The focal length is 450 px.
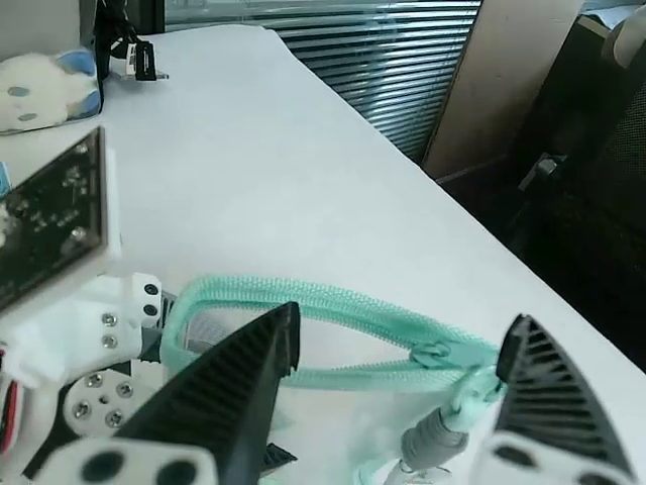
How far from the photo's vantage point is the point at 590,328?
45.6 cm

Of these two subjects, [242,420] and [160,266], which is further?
[160,266]

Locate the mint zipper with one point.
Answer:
(304, 297)

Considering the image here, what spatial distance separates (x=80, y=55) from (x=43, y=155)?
0.101 m

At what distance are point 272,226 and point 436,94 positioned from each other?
0.873 m

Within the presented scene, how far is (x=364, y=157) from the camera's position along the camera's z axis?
545 mm

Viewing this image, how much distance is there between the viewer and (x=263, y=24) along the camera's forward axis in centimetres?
76.7

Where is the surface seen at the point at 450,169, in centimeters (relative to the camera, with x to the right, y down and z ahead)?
(36.9, -23.0, 142.3)

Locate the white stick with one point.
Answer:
(404,475)

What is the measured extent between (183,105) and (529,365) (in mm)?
505

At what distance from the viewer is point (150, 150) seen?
0.465 meters

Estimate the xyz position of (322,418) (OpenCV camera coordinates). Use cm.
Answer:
(-0.8, 13.0, 33.6)

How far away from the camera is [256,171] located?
485mm

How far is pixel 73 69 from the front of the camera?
0.437 metres

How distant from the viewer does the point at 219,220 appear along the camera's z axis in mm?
429

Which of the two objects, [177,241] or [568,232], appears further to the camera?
[568,232]

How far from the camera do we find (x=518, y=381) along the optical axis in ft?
0.324

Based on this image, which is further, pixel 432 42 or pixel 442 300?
pixel 432 42

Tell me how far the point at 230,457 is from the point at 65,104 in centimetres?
47.4
